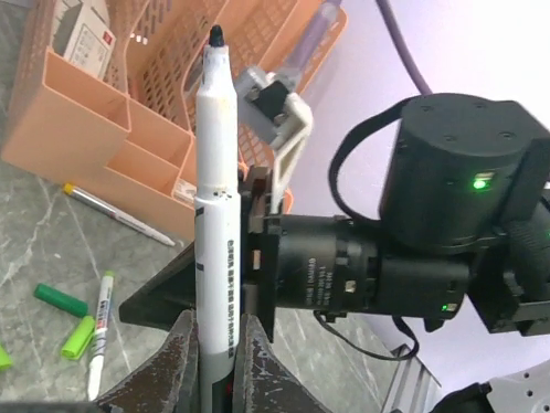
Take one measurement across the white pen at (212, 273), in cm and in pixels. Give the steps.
True size ≈ 1.0 cm
Edges: (196, 273), (240, 273)
Apparent size = 240 − 196 = 44 px
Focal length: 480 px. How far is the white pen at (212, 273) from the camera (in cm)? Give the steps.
Depth = focal length × true size / apparent size = 480 × 1.0 / 44 = 10.9 cm
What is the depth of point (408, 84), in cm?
70.1
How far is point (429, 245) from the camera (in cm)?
23.4
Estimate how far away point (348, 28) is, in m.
0.719
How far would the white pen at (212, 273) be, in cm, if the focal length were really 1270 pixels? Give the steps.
Depth = focal length × true size / apparent size = 1270 × 1.0 / 44 = 28.9 cm
